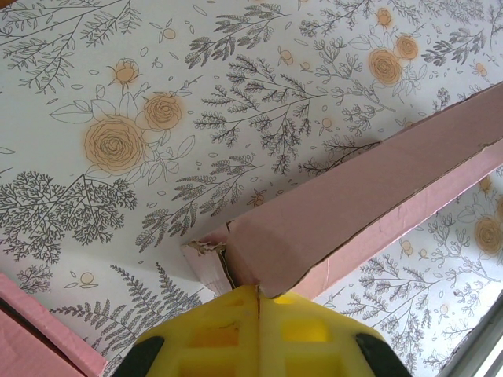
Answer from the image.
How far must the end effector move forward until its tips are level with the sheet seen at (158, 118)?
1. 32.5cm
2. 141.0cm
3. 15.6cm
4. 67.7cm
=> 3
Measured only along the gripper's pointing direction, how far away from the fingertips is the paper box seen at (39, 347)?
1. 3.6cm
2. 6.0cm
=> 1
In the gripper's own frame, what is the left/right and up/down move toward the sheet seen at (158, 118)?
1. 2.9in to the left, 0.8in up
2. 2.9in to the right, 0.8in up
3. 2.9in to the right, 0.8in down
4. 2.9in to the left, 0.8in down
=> 1
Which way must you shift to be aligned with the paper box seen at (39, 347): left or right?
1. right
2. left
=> 2
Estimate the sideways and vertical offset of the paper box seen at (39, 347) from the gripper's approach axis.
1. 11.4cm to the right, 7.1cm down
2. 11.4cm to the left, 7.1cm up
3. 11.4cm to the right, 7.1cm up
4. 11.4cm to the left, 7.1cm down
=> 4
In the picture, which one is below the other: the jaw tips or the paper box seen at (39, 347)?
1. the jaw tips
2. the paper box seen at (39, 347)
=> 2
